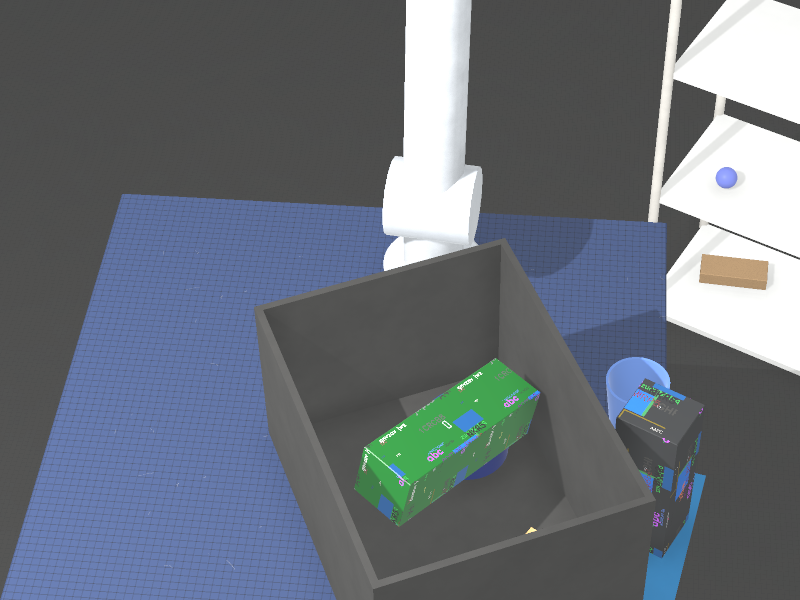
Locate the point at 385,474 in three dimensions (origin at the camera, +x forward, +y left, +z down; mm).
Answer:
(1942, 15, 186)

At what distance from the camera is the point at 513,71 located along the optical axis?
4090 mm

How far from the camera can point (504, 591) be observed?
6.031 feet

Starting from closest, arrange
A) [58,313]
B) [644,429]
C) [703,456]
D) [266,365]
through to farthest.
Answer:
[644,429] → [266,365] → [703,456] → [58,313]

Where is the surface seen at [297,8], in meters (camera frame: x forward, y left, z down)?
(4.266, 0.241, -0.684)

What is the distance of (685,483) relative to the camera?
6.526 ft

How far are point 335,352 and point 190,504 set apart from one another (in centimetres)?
24.3

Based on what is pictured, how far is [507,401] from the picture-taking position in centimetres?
203.4

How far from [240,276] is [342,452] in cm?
32.7

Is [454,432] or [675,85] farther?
[675,85]

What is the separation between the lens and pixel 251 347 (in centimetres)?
226.9

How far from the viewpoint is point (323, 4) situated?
168.29 inches

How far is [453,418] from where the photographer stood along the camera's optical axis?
6.563 ft

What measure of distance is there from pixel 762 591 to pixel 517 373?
1.159 meters

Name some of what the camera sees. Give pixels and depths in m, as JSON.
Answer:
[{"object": "box", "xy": [663, 453], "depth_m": 1.910}]

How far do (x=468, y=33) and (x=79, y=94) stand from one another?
2.140 m

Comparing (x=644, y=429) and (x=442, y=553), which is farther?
(x=442, y=553)

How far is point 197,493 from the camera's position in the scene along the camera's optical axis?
83.25 inches
